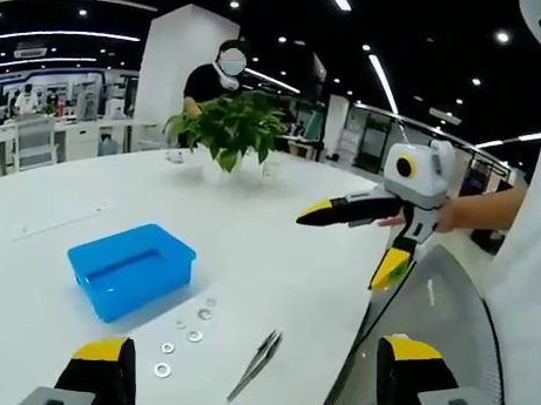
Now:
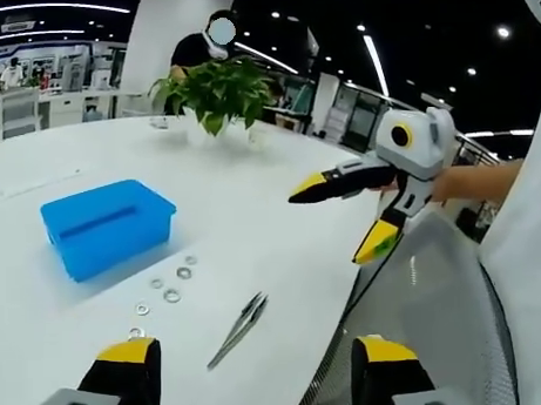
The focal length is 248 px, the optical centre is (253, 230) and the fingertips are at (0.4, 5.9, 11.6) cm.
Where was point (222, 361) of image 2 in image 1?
[240, 394]
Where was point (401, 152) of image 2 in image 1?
[406, 182]
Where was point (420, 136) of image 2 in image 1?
[423, 167]
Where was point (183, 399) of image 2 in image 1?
out of view
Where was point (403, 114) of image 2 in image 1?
[407, 144]
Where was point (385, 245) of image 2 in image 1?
[399, 271]
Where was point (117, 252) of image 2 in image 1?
[143, 296]
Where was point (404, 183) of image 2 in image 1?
[410, 215]
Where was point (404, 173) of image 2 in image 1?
[410, 204]
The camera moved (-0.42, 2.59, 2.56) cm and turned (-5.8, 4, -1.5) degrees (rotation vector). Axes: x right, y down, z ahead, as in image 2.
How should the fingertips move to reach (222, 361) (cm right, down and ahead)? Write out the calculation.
Match in image 1: (240, 394)
Lens distortion: too large to triangulate
Depth ≈ 20.9 cm
Right of the camera ≈ -2.9 cm
Down from the camera ≈ 12.4 cm
Offset = (right, down, depth) − fingertips = (-2.9, 12.4, 20.9) − (0.4, 5.9, 11.6) = (-3.3, 6.5, 9.3) cm
If I closed now, would that point be between the fingertips? no
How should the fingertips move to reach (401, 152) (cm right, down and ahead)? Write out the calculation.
Match in image 1: (406, 182)
Lens distortion: too large to triangulate
Depth ≈ 22.3 cm
Right of the camera ≈ 16.0 cm
Down from the camera ≈ -8.4 cm
Offset = (right, down, depth) − fingertips = (16.0, -8.4, 22.3) − (0.4, 5.9, 11.6) = (15.6, -14.3, 10.7) cm
If I closed now, would that point be between the fingertips? no
